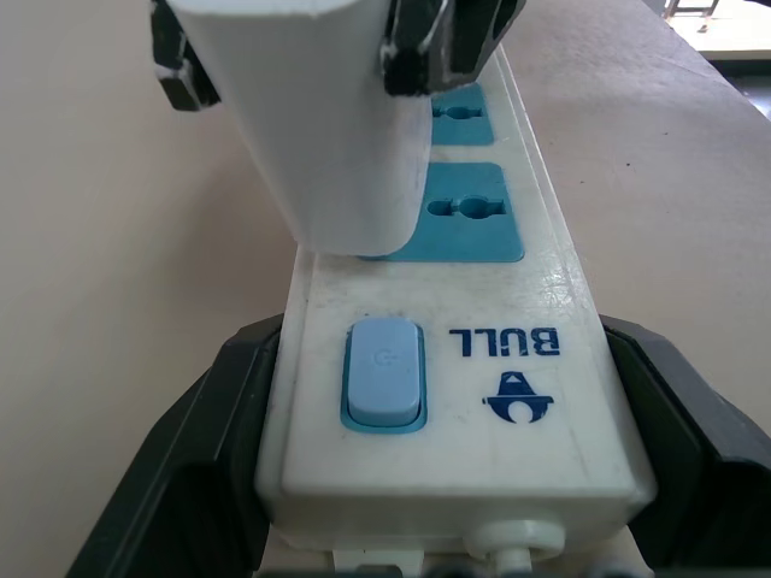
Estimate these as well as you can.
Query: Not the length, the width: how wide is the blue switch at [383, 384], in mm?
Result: 13
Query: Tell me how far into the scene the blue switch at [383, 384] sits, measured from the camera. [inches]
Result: 2.9
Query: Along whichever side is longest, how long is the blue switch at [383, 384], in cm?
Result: 1.9
